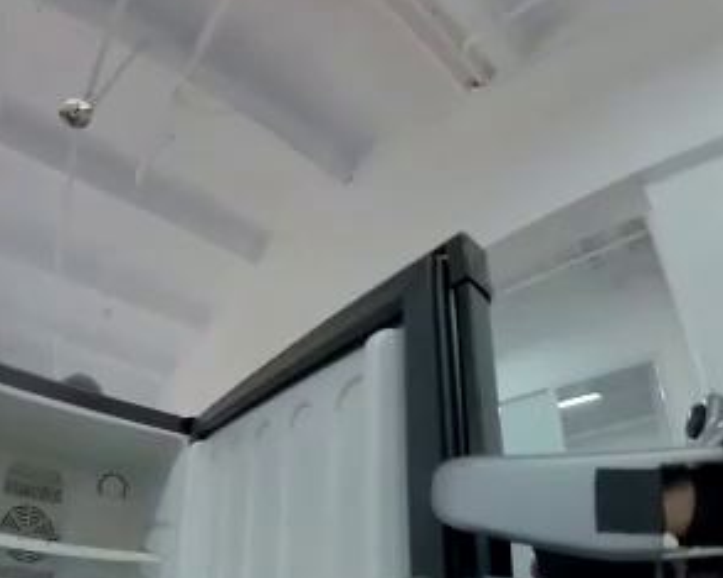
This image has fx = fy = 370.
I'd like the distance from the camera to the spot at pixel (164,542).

0.42 m

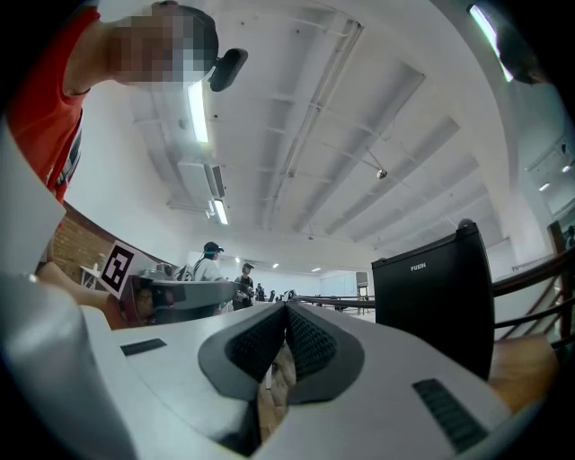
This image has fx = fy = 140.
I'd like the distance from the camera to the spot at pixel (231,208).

4.15 m

